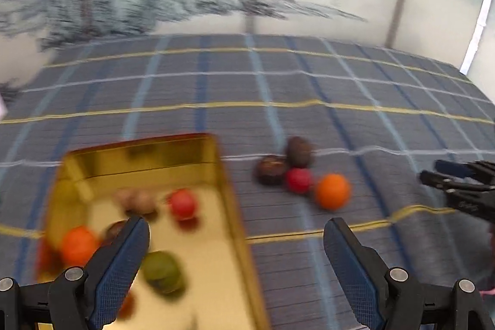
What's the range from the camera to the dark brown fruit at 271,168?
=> Approx. 28.8 cm
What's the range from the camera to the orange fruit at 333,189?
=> Approx. 25.5 cm
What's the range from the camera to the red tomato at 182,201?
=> Approx. 24.0 cm
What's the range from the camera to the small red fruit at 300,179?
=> Approx. 27.3 cm
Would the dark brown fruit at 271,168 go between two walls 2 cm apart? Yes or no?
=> No
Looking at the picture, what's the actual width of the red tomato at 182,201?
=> Approx. 2.5 cm
